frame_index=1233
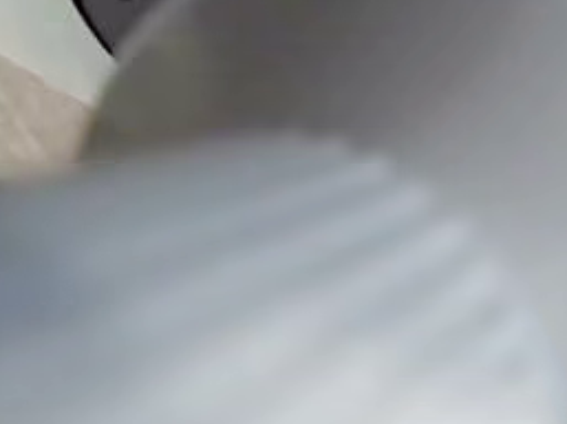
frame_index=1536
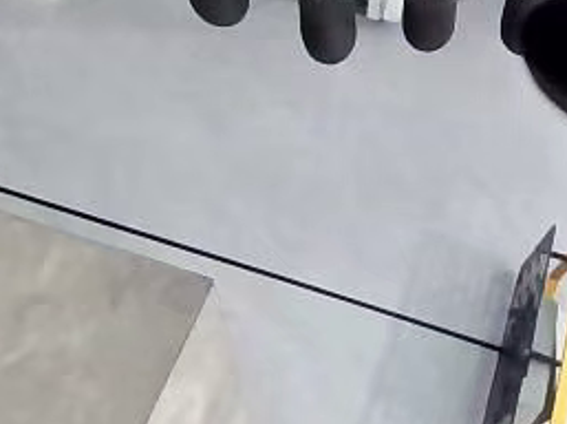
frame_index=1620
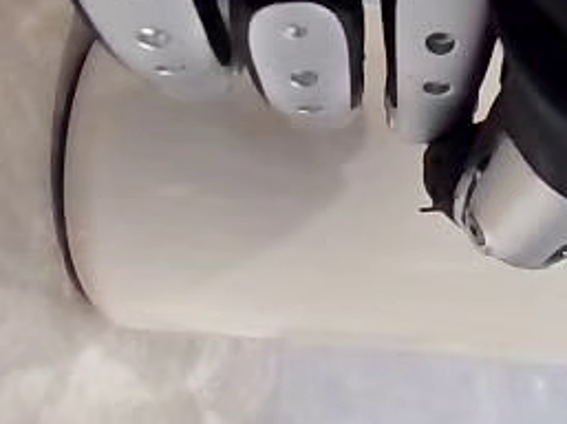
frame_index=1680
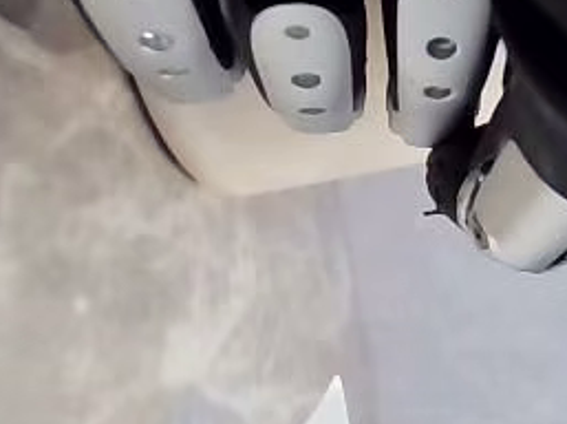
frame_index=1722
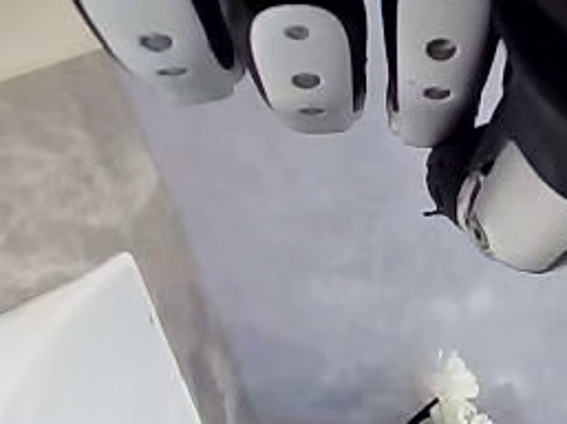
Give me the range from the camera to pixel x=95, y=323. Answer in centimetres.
About 30 cm

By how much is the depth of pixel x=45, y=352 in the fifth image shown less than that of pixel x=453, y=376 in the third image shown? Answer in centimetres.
23 cm

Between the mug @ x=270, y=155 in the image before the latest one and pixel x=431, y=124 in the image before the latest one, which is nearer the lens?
Pixel x=431, y=124 in the image before the latest one

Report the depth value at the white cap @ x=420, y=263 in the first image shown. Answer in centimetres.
About 7 cm

